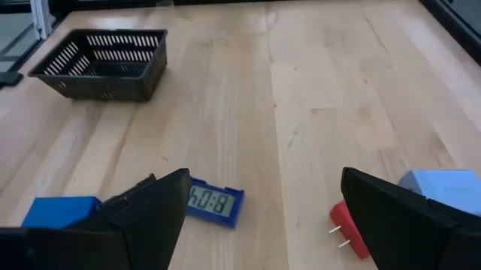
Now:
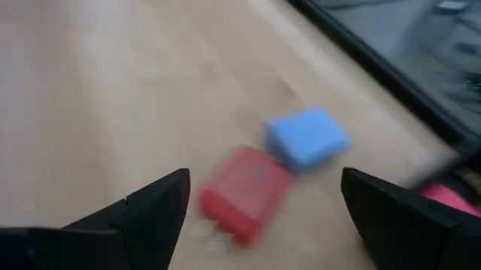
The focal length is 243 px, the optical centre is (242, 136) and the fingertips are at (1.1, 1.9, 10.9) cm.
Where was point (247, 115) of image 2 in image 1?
[390, 157]
